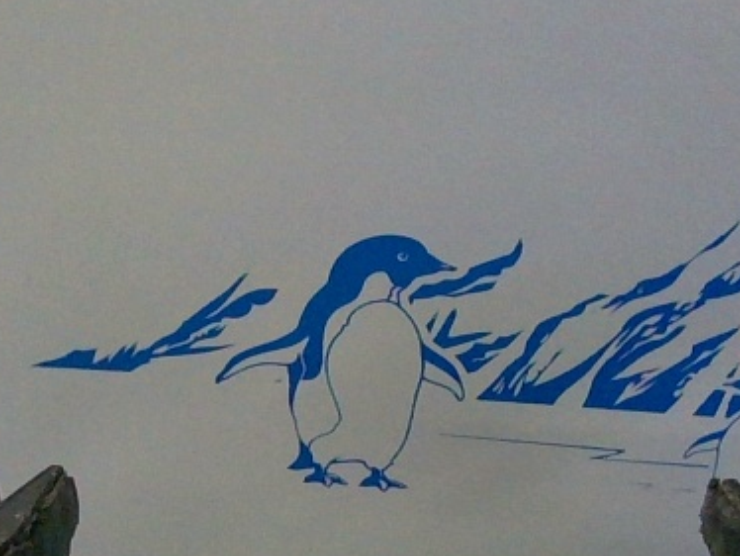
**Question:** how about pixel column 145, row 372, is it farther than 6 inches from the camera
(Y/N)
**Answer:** Y

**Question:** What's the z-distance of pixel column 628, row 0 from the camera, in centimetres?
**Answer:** 26.4 centimetres

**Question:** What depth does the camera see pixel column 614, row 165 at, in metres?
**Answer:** 0.288 metres

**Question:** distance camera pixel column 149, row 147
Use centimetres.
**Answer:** 29.2 centimetres

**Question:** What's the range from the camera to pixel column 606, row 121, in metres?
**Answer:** 0.281 metres

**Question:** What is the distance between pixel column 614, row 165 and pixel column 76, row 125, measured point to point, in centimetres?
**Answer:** 19.6 centimetres

